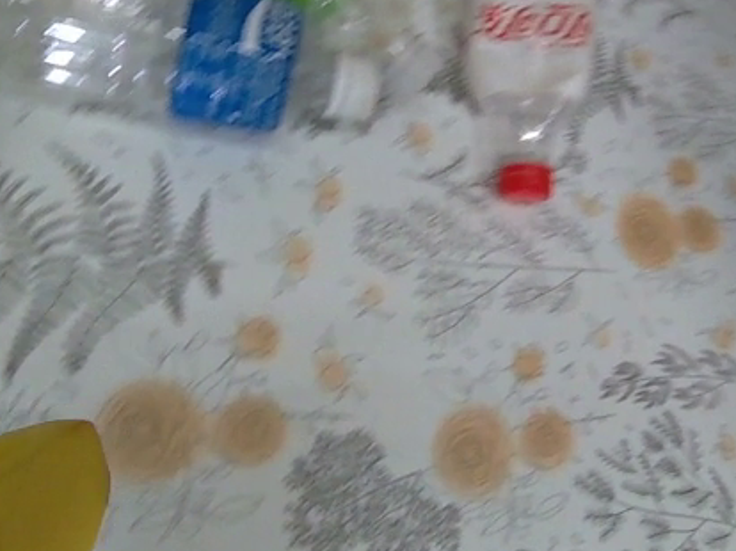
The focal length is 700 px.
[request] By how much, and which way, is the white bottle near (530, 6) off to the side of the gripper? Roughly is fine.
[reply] Right by 5 centimetres.
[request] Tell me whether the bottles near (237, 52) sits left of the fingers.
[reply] Yes.
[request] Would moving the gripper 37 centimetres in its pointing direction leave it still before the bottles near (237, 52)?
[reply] No.
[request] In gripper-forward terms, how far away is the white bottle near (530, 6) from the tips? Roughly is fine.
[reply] Roughly 32 centimetres.
